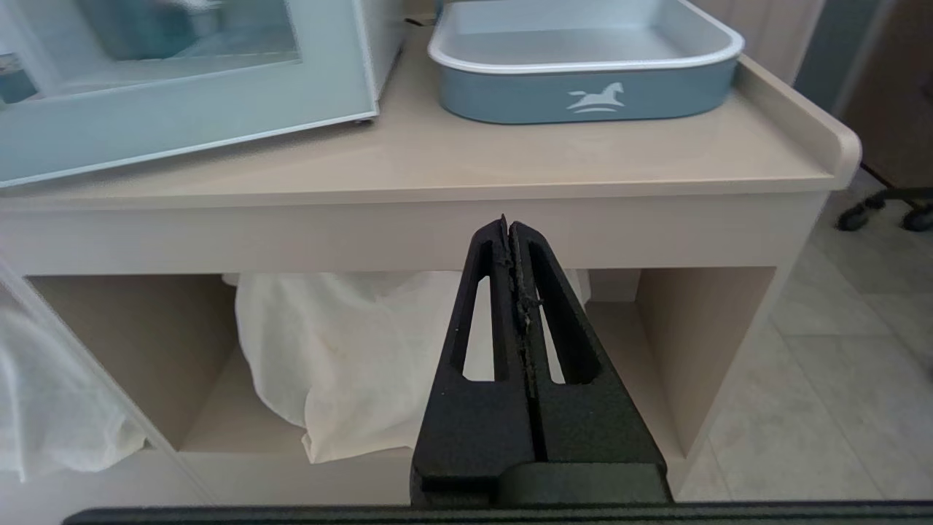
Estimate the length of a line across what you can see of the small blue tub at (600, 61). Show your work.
Actual size: about 30.7 cm
Edge pixels: (436, 61), (737, 61)
Size in the image = 737 - 436 = 301 px
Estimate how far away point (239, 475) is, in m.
0.806
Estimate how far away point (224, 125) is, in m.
0.502
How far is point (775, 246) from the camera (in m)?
0.454
